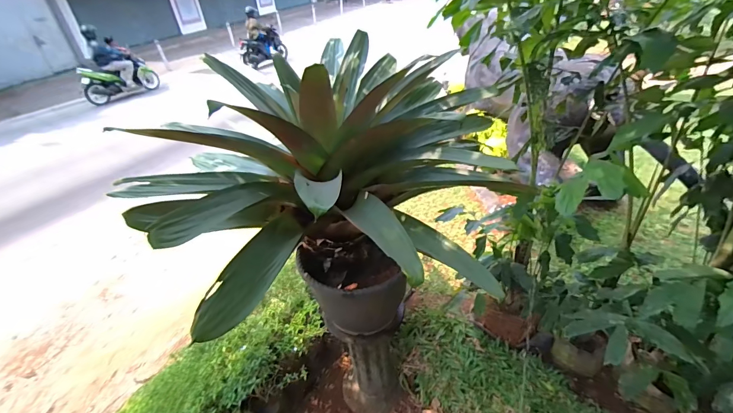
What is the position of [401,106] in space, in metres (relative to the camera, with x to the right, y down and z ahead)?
(0.114, -0.329, 1.152)

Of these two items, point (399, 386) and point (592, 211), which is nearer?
point (399, 386)

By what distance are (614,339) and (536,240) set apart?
21.39 inches

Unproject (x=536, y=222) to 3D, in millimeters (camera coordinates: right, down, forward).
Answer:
(621, 60, 1279)

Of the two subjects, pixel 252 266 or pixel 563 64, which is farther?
pixel 563 64

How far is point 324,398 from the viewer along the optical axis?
61.61 inches

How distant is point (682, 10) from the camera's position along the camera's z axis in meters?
1.120

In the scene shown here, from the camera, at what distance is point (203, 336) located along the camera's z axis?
1.894 ft

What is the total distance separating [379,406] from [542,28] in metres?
1.518

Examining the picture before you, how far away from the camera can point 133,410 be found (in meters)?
1.187

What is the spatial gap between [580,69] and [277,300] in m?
1.520

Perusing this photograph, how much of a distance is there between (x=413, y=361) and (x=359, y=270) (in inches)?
27.22

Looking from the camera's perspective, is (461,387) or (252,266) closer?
(252,266)

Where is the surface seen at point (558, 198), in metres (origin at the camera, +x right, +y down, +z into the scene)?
(0.586, -0.024, 1.068)

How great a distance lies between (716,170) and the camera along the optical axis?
1.031 metres

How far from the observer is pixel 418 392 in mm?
1524

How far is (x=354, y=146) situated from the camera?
33.52 inches

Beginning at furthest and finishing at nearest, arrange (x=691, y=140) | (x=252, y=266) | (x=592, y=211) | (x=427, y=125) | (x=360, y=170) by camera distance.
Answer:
(x=592, y=211), (x=691, y=140), (x=427, y=125), (x=360, y=170), (x=252, y=266)

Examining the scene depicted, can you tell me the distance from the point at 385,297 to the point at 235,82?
760 mm

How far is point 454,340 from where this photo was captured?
5.300 ft

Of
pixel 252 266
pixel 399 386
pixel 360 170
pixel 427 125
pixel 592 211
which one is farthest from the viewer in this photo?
pixel 592 211

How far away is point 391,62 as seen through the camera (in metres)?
1.228

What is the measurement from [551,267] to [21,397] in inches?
110.74
